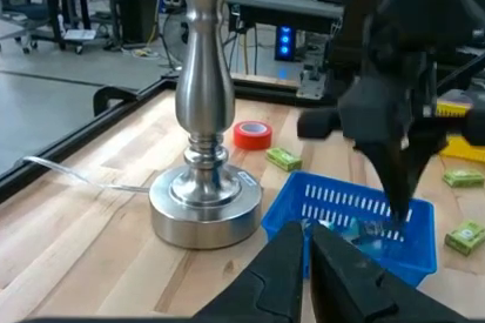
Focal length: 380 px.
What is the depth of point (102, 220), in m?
0.42
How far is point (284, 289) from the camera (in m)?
0.07
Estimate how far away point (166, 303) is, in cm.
32.9
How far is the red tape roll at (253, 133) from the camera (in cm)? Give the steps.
Physical span ≈ 6.0 cm
Edge pixels: (234, 135), (271, 135)
Span in pixels = 271 - 234 = 37 px
Depth = focal length · physical span / span in pixels = 380 · 6.0 / 37 = 61.6 cm
